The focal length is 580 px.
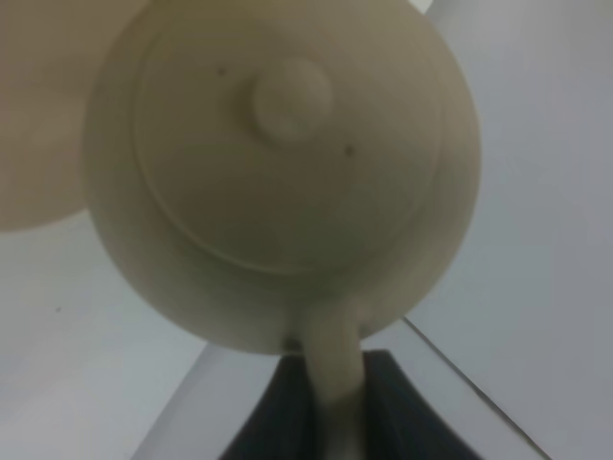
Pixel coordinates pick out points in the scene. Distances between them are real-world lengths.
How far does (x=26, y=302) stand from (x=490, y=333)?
0.331 metres

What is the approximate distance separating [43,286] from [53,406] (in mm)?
148

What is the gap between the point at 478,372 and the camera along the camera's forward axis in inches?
18.56

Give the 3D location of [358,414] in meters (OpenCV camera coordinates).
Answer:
(0.009, 0.032, 0.102)

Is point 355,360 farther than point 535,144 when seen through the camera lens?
No

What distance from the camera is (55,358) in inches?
14.11

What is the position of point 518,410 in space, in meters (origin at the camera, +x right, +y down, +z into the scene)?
(0.165, 0.141, 0.463)

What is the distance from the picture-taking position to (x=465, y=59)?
0.440 m

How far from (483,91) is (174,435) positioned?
0.483 m

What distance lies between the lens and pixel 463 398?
0.480 m

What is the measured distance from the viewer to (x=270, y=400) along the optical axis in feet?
0.317

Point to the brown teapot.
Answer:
(287,173)

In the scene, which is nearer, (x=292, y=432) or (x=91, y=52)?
(x=292, y=432)

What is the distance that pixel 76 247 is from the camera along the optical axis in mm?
294

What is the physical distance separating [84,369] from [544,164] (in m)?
0.351

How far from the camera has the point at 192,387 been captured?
2.062 feet

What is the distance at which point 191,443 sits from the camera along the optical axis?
0.641 m

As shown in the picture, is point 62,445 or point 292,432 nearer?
point 292,432
